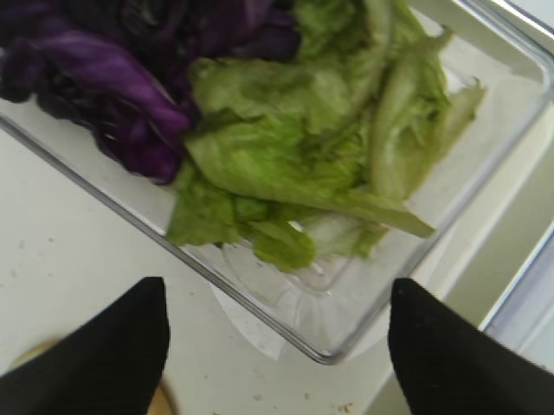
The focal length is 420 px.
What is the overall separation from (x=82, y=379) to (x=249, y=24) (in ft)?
0.455

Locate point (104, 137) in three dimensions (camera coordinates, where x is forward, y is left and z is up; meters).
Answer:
(0.181, 0.075, 0.024)

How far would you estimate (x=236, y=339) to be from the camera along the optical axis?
0.213m

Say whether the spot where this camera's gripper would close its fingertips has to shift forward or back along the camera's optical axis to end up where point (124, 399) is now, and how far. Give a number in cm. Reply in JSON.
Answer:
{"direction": "back", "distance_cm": 2.8}

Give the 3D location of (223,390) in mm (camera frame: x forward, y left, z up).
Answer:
(217, 28, -100)

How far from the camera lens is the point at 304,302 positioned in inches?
8.23

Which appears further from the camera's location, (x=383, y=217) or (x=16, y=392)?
(x=383, y=217)

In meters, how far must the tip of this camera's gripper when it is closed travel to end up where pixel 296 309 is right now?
0.094

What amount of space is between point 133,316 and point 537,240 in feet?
0.534

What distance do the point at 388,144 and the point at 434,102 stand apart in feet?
0.077

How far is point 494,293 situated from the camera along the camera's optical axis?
18.3 cm

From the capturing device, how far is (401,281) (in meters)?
0.113

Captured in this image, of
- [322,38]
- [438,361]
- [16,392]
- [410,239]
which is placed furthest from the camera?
[410,239]

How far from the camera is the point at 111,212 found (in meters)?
0.210

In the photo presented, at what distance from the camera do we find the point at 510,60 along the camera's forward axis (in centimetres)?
18.6

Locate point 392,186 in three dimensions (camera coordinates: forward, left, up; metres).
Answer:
(0.173, -0.046, 0.003)

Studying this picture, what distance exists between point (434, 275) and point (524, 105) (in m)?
0.087

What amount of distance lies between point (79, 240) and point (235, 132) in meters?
0.108

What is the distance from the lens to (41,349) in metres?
0.213

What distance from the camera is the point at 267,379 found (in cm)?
21.5

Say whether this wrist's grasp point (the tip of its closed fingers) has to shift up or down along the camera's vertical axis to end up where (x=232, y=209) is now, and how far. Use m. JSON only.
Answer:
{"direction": "up", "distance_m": 0.027}

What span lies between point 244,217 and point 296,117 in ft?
0.153

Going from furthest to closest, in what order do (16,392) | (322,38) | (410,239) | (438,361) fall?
1. (410,239)
2. (322,38)
3. (438,361)
4. (16,392)

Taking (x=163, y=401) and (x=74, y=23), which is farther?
(x=163, y=401)

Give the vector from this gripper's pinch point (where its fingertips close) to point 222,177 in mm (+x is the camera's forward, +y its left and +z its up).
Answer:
(46, 22, 40)

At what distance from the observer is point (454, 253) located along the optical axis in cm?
20.1

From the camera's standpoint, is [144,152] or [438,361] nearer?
[438,361]
